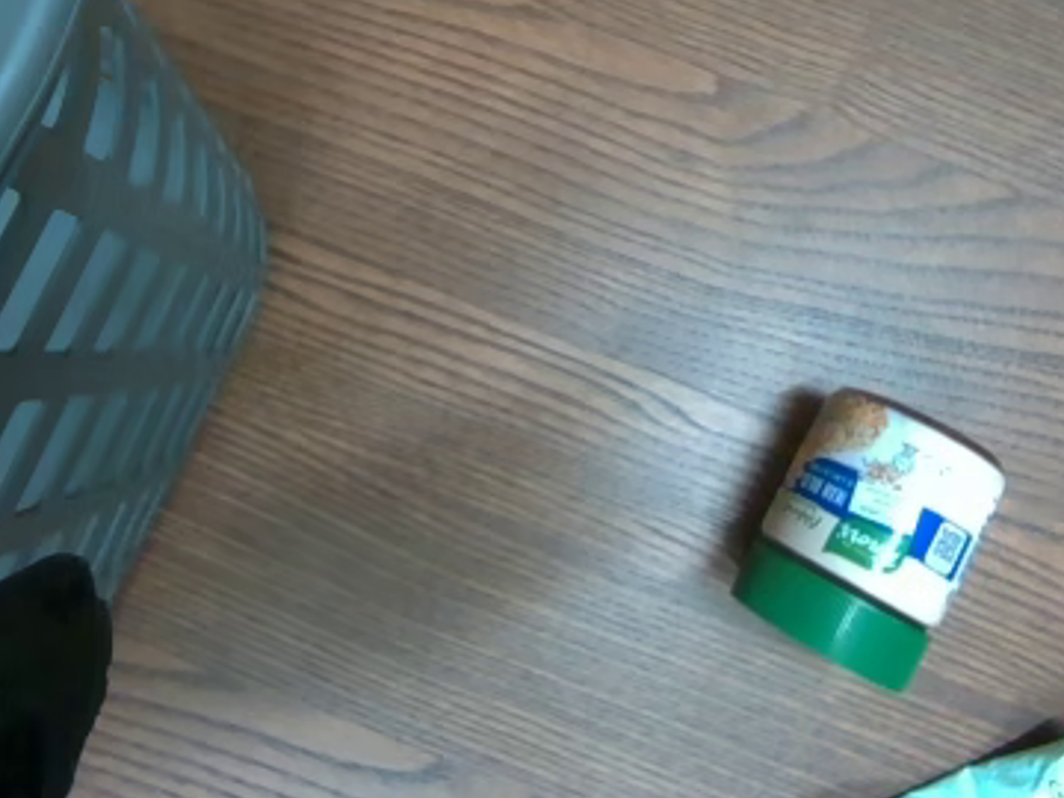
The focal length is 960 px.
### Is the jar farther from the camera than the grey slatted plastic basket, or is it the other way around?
The jar

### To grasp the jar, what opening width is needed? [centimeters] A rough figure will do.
6cm

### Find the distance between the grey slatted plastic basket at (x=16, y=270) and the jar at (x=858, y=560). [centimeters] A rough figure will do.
25cm

